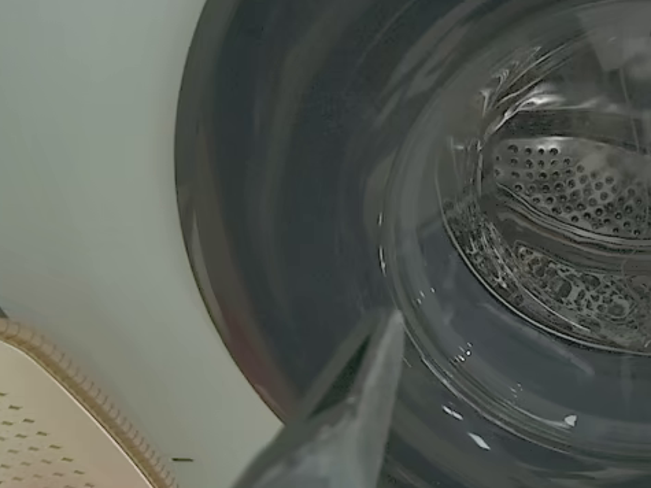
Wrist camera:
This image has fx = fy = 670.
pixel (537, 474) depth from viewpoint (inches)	17.2
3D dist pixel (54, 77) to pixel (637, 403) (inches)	15.7
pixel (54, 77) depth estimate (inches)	16.5
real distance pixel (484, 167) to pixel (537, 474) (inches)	8.9
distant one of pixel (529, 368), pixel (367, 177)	pixel (529, 368)
